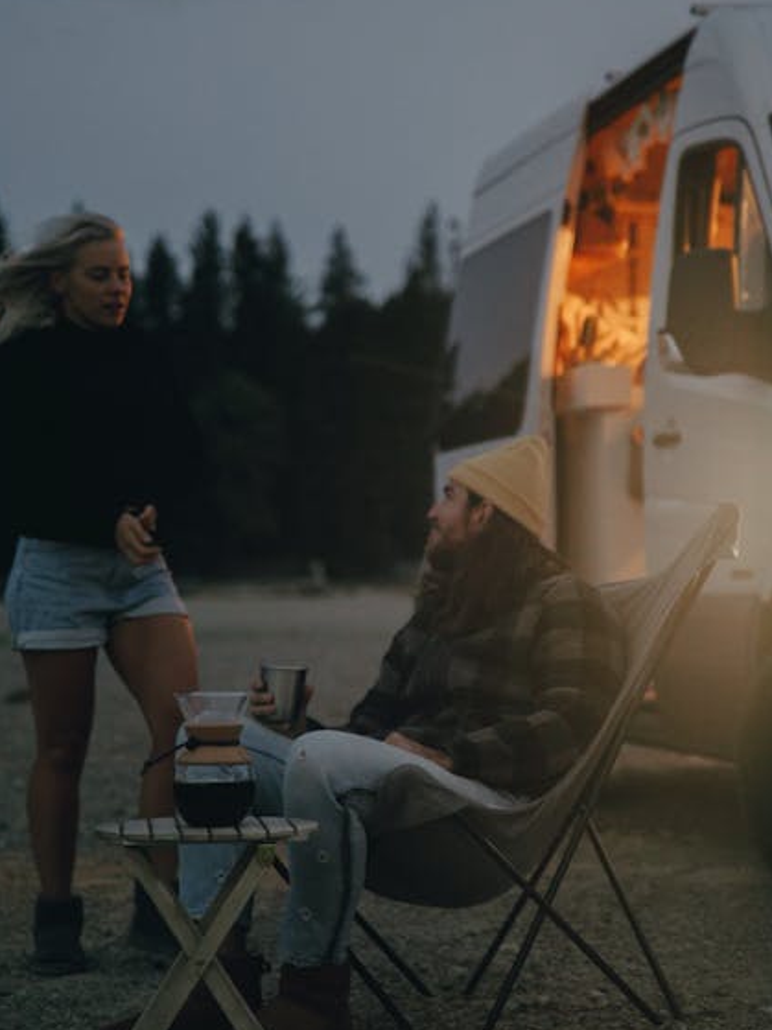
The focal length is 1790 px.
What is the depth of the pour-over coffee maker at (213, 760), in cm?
363.7
